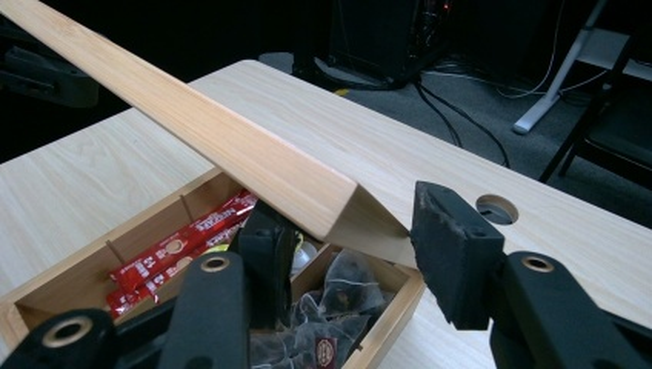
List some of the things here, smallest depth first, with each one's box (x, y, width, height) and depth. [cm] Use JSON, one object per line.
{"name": "clear plastic packet", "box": [295, 315, 74, 52], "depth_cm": 22.9}
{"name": "clear plastic packet", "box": [249, 331, 49, 38], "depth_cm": 23.3}
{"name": "clear plastic packet", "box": [318, 249, 66, 69], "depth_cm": 25.5}
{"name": "clear plastic packet", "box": [291, 291, 35, 38], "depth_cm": 26.1}
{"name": "wooden compartment box", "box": [0, 169, 424, 198], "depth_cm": 27.2}
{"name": "red snack packet", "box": [109, 189, 148, 105], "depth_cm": 28.4}
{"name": "black chair", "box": [540, 22, 112, 167], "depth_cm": 88.3}
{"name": "black computer tower", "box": [329, 0, 123, 81], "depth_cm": 164.3}

